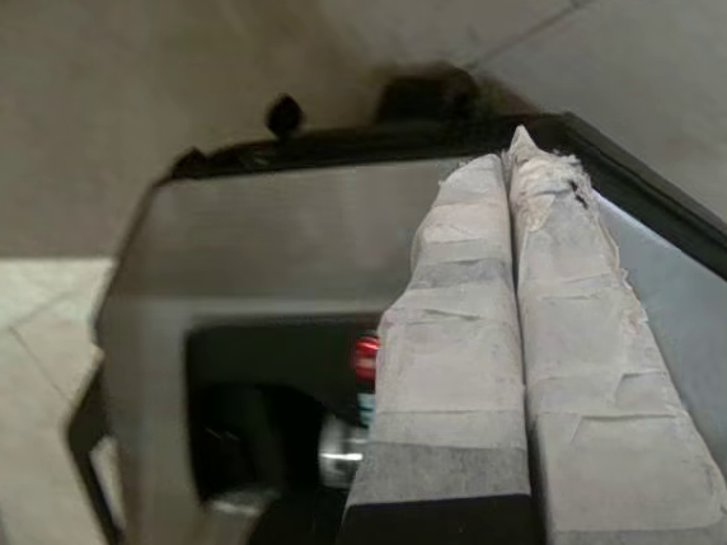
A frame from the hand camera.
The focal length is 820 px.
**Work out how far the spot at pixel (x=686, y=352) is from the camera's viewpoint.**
423 mm

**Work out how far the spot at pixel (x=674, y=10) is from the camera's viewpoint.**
579 mm

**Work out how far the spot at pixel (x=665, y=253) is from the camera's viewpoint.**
407 mm

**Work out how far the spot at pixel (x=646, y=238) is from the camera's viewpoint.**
405 mm

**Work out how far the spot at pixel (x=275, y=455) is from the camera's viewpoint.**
576 mm

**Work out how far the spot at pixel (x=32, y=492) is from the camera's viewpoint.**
1131 mm

